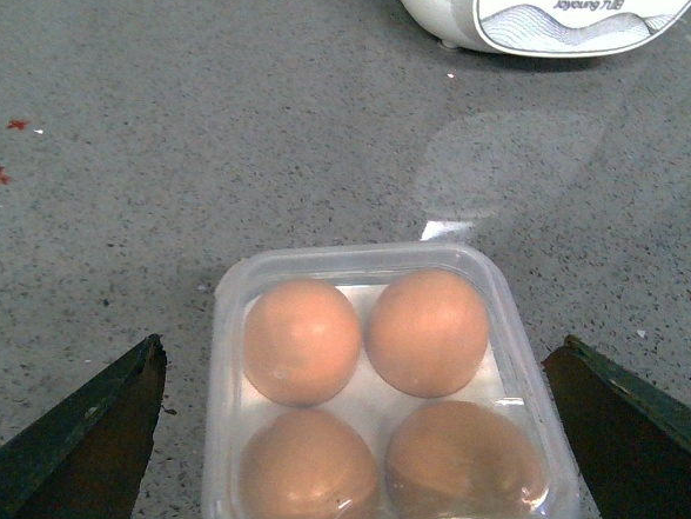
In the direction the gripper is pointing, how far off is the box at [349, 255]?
56mm
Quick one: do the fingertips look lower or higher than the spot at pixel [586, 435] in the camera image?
higher
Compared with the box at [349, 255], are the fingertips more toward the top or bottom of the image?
bottom
